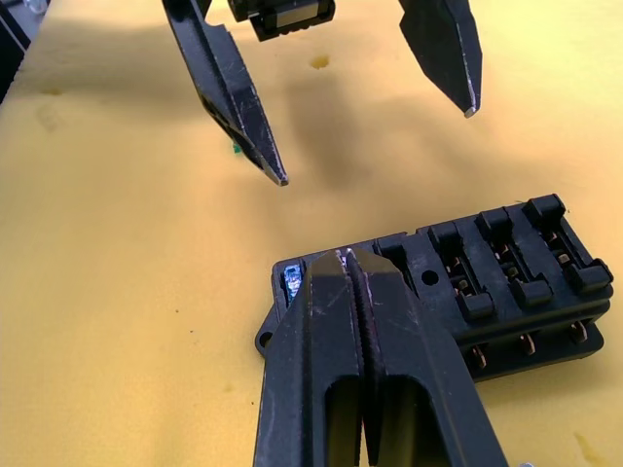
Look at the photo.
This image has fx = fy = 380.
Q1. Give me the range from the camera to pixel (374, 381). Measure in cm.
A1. Estimated at 6.0cm.

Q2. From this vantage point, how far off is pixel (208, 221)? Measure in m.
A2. It's about 0.161m away.

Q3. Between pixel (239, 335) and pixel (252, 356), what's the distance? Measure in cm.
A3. About 0.9cm.

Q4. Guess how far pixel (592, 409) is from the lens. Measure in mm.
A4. The depth is 114mm.

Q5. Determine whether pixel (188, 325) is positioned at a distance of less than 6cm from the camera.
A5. No

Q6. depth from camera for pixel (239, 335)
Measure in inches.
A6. The depth is 5.3in.

